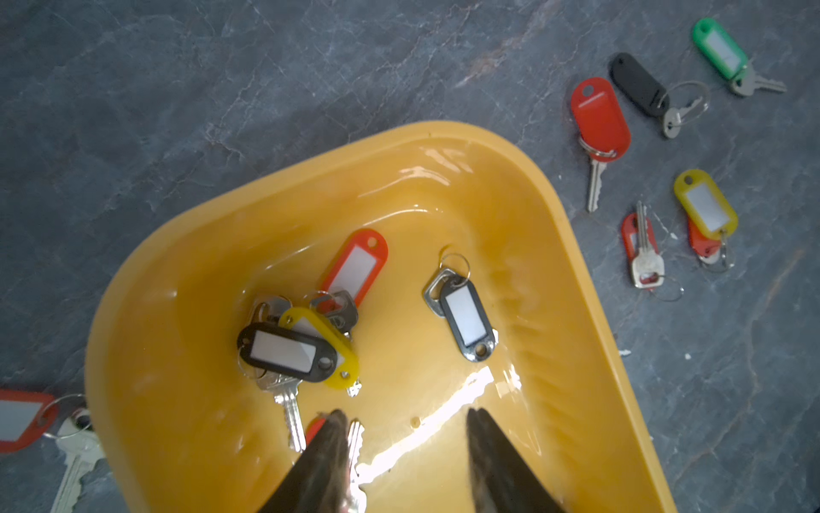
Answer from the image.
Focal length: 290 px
[request] Actual length of the black-framed tag at (277, 349), please. (Unit: inches) Return JSON.
[reply] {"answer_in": 1.9}
[request] Quick check: width of the black-framed tag at (277, 349) (inches)? Return JSON.
[reply] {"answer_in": 0.8}
[request] Which is closest to the camera between the red-framed tag at (593, 102) and the black-framed tag at (277, 349)? Return JSON.
[reply] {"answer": "black-framed tag"}
[request] Find the distance between the yellow-tagged key at (707, 207) and the camera. (Unit: inches) Return JSON.
[reply] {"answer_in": 7.6}
